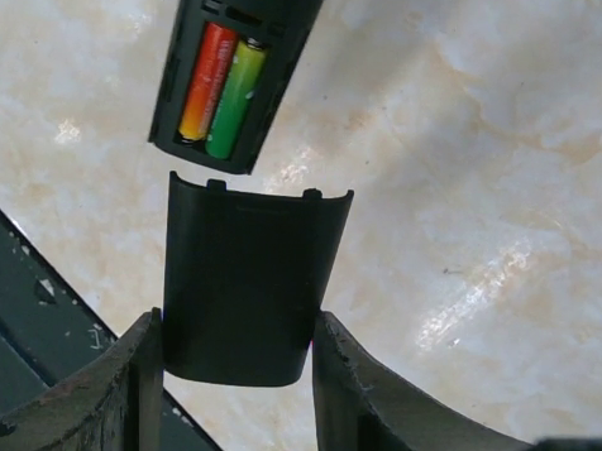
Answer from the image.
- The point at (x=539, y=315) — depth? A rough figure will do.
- 30 cm
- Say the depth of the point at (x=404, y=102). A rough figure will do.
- 30 cm
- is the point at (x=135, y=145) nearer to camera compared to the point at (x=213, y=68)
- no
